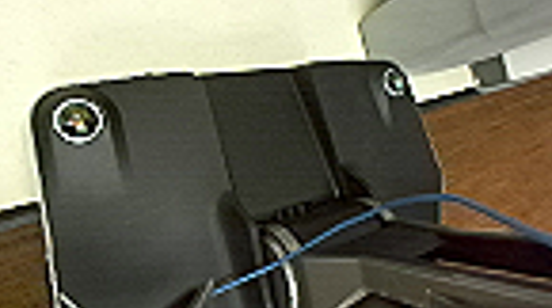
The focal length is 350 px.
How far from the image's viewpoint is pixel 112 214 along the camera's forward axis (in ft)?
1.363

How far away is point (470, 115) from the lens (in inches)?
48.29

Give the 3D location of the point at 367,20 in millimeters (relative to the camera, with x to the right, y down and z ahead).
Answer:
(251, -369, 963)

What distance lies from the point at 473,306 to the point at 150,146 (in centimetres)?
38.4

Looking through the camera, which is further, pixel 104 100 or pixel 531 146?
pixel 531 146

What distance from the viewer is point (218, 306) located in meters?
0.423

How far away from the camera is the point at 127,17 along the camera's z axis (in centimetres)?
72.3

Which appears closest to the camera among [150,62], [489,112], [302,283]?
[302,283]

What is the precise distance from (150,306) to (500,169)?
1.320 m

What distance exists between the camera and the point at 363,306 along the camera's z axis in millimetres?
331

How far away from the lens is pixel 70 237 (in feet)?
1.290

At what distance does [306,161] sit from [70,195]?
34.3cm

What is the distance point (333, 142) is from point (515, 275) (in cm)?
35.5

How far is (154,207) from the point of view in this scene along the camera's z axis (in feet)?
1.426

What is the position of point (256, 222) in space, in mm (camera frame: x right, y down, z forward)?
(-26, 93, 469)

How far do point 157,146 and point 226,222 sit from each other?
0.446ft

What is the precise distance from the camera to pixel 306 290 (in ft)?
1.263

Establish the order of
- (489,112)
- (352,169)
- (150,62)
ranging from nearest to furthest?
1. (352,169)
2. (150,62)
3. (489,112)

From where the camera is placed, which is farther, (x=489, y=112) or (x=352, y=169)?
(x=489, y=112)

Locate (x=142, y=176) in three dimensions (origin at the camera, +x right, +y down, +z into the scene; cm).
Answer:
(-17.2, 2.9, 43.8)

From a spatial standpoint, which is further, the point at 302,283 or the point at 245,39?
the point at 245,39

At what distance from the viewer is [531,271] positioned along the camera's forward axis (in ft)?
0.867

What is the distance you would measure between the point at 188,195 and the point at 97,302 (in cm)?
16.0
